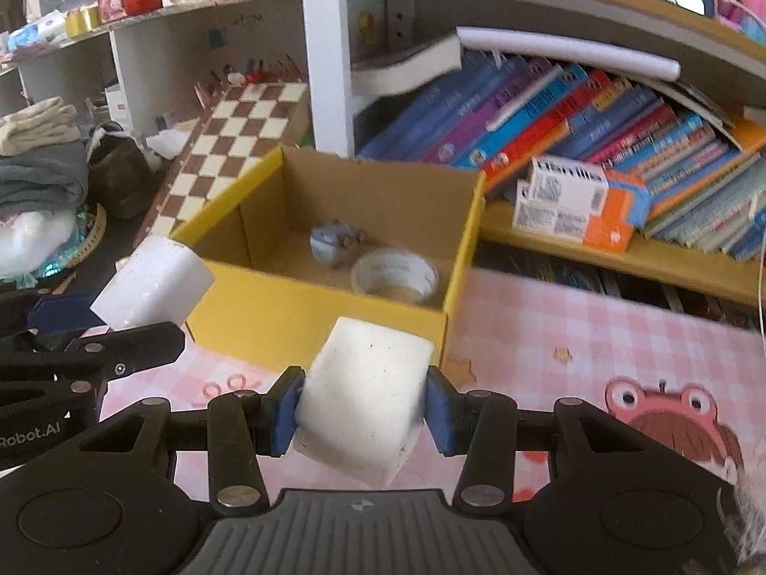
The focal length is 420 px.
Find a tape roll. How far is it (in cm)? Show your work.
Pixel: (394, 275)
Opposite edges: (353, 265), (438, 283)
Size in pixels = √((438 - 353)² + (283 - 265)²) = 87 px
Actual size ≈ 8.6 cm
Depth = focal length · actual size / size in pixels = 420 · 8.6 / 87 = 41.5 cm
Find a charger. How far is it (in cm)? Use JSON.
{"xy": [150, 284], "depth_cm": 16.3}
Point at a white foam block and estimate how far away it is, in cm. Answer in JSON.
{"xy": [366, 398], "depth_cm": 12.2}
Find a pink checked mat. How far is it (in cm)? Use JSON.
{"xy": [596, 345], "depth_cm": 36.8}
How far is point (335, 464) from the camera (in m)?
0.118
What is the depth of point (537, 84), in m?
0.394
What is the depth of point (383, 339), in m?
0.138
